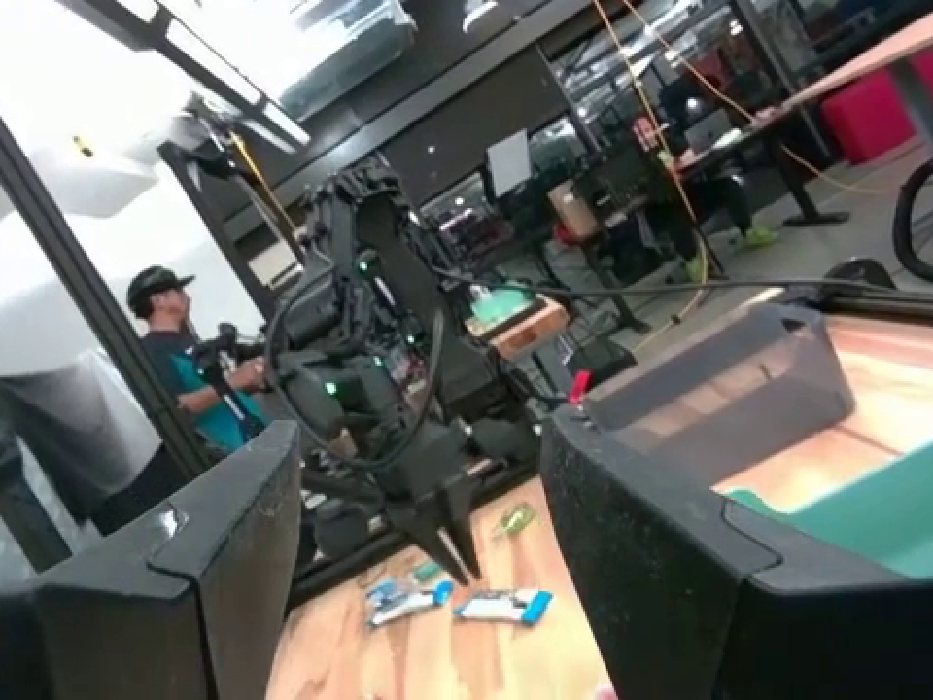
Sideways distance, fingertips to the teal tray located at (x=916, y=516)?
right: 27.5 centimetres
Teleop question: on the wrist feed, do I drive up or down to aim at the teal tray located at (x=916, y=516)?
down
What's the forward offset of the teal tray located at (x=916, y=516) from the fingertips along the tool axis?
18.7 centimetres
